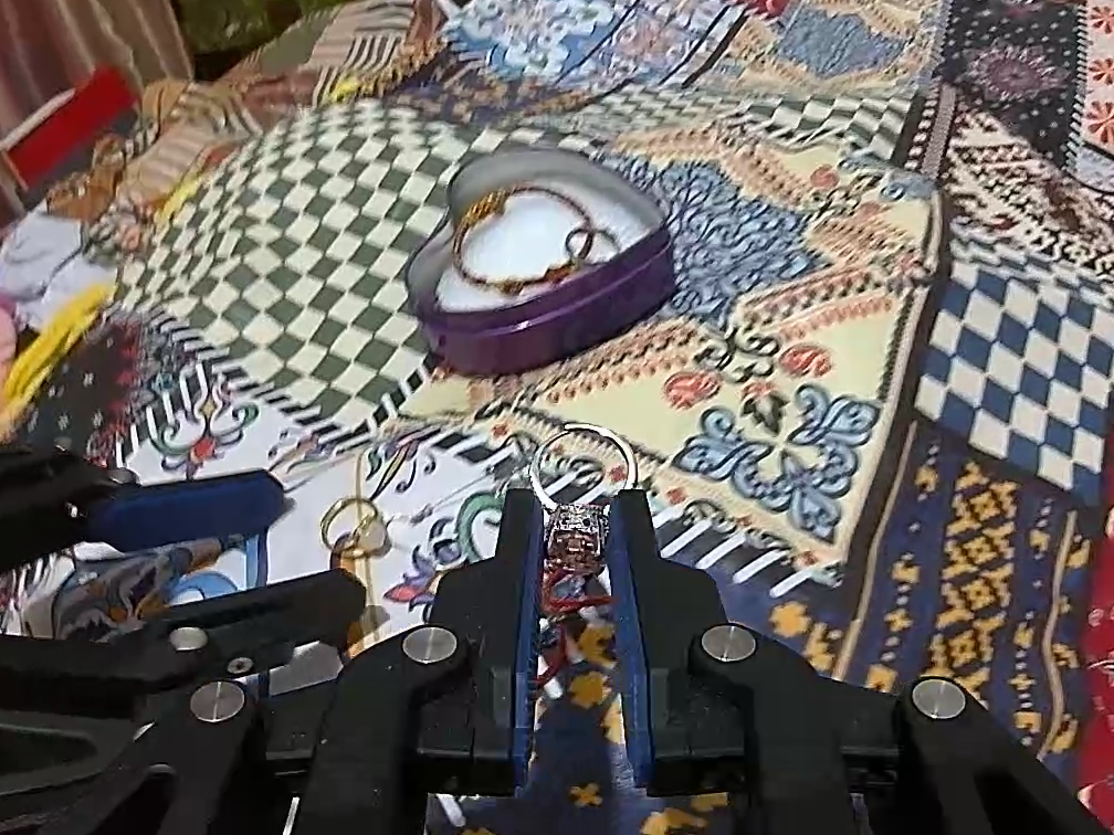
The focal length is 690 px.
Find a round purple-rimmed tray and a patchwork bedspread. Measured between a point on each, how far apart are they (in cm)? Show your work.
Round purple-rimmed tray: at (538, 329), depth ≈ 24.5 cm
Patchwork bedspread: at (949, 399), depth ≈ 20.3 cm
Offset in the image plane ≈ 14.1 cm
Depth offset = 24.5 - 20.3 = 4.2 cm
Distance = √(offset in the image plane² + depth offset²) = √(14.1² + 4.2²) = 14.7 cm
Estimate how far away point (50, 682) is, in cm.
9.0
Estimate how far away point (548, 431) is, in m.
0.202
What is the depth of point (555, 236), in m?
0.272
